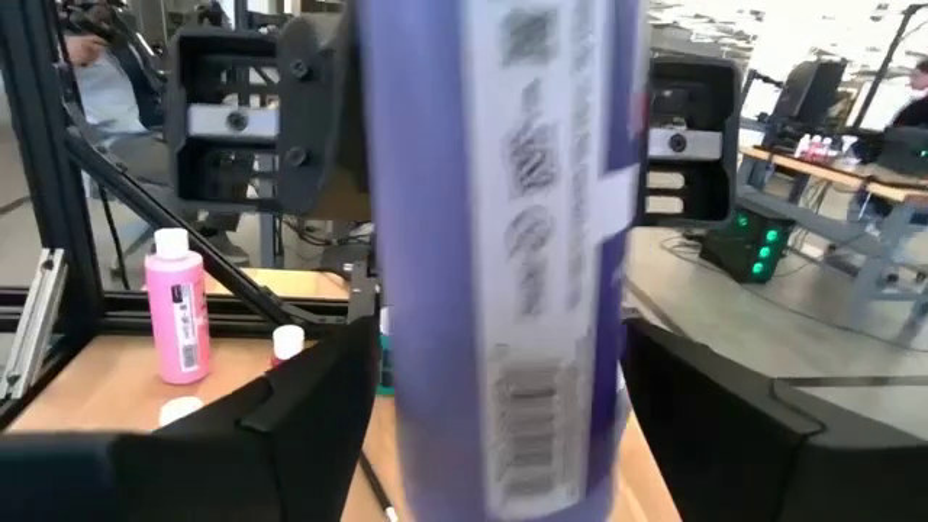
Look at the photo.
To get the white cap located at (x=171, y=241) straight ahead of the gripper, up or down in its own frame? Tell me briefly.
Move the gripper down.

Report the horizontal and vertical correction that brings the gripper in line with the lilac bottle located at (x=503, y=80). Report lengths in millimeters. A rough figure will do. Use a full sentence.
Centering the claw on the lilac bottle located at (x=503, y=80) means moving it 5 mm left and 56 mm up.

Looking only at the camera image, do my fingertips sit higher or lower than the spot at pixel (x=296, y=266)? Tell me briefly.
The fingertips are lower in the camera image.

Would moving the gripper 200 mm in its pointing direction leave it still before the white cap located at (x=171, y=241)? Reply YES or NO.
YES

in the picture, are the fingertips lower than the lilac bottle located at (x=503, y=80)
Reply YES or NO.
YES.

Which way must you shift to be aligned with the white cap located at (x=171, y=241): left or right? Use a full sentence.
In this image, the white cap located at (x=171, y=241) sits on the gripper's left.

